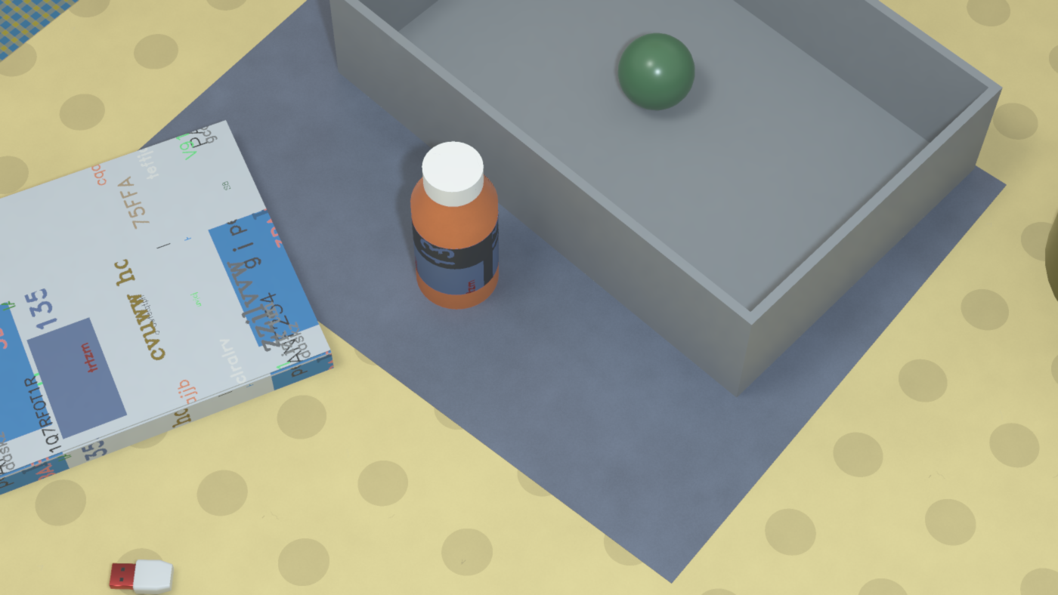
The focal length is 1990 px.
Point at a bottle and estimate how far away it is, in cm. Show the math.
Location: (455, 228)
Opposite edges: (413, 227), (498, 223)
Size in pixels = √((498 − 413)² + (227 − 223)²) = 85 px
Physical size ≈ 4.3 cm
Distance from the camera = focal length × physical size / size in pixels = 1990 × 4.3 / 85 = 100.7 cm
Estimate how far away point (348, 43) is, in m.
1.097
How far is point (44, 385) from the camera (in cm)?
100.8
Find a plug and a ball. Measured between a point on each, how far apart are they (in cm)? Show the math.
Plug: pixel (143, 576), depth ≈ 96.6 cm
Ball: pixel (656, 71), depth ≈ 108.3 cm
Offset across the image ≈ 36.4 cm
Depth offset = 108.3 − 96.6 = 11.7 cm
Total distance = √(offset across the image² + depth offset²) = √(36.4² + 11.7²) = 38.2 cm
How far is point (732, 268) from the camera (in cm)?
106.4
